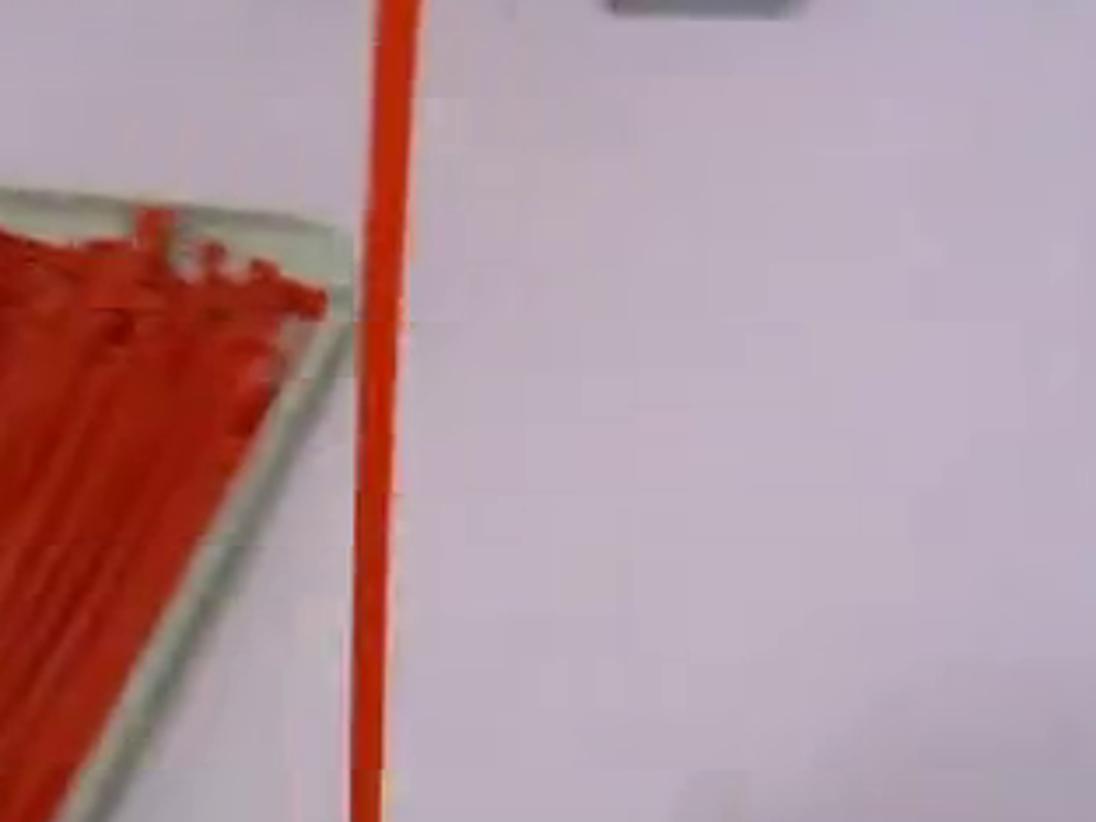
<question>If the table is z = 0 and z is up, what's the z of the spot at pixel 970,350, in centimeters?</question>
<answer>Relative to the table, the height of the spot at pixel 970,350 is 0.0 cm.</answer>
